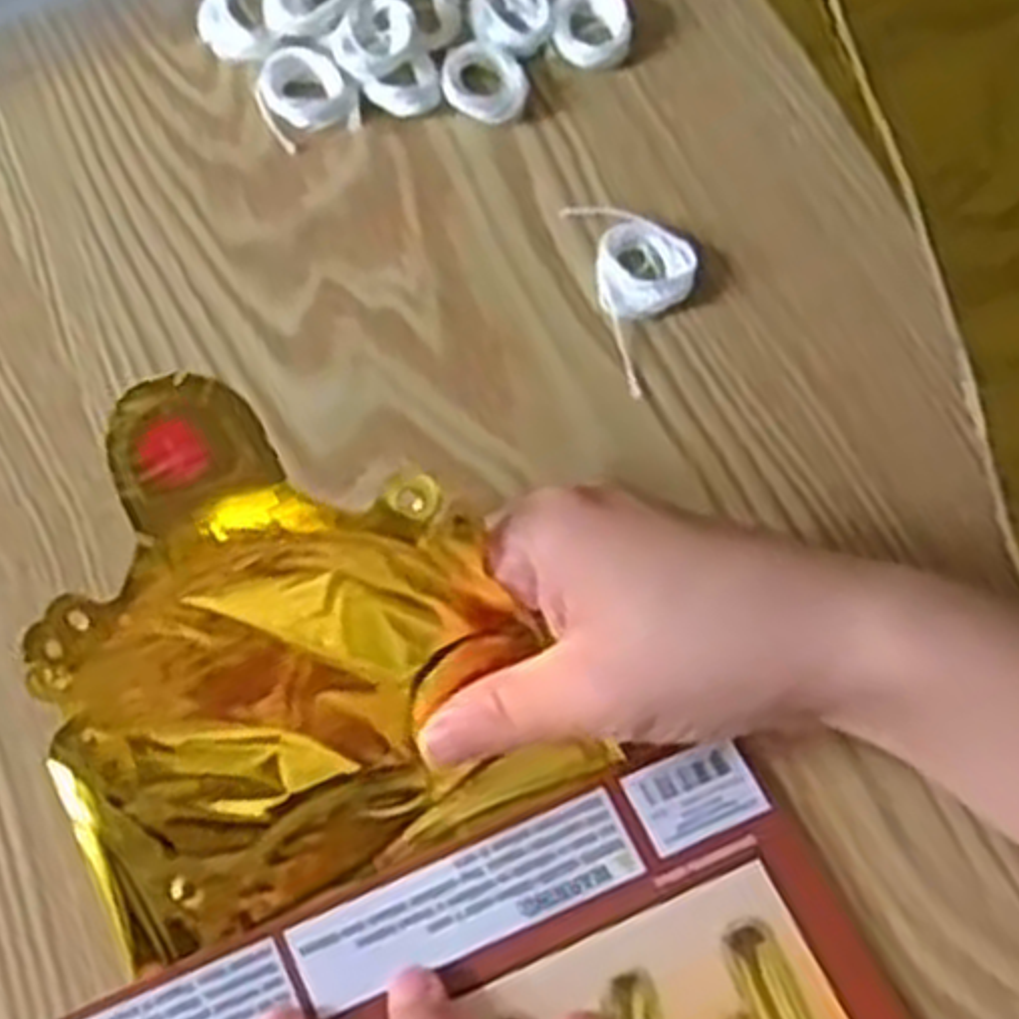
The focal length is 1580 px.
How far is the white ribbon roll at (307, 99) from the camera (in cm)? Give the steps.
Edge pixels: (253, 93), (360, 93)
Actual size ≈ 3.3 cm
Apparent size = 360 − 253 = 107 px
Distance from the camera = focal length × actual size / apparent size = 1580 × 3.3 / 107 = 48.7 cm
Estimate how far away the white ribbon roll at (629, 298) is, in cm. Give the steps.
Edge pixels: (572, 205), (644, 397)
Actual size ≈ 6.0 cm
Apparent size = √((644 − 572)² + (397 − 205)²) = 205 px
Distance from the camera = focal length × actual size / apparent size = 1580 × 6.0 / 205 = 46.2 cm
